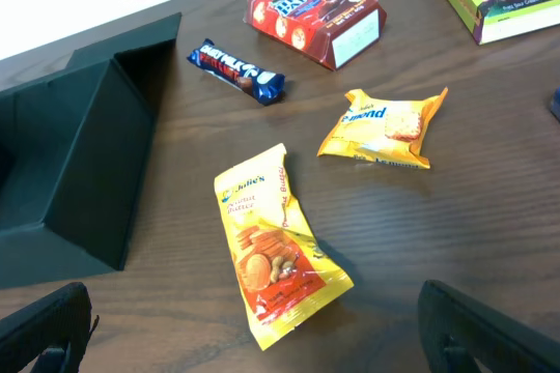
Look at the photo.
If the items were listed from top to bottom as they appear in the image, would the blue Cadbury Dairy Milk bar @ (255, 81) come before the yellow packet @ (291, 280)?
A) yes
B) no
A
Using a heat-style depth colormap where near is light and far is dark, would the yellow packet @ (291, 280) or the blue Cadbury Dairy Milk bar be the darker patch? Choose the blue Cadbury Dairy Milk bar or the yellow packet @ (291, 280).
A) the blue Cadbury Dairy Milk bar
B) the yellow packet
A
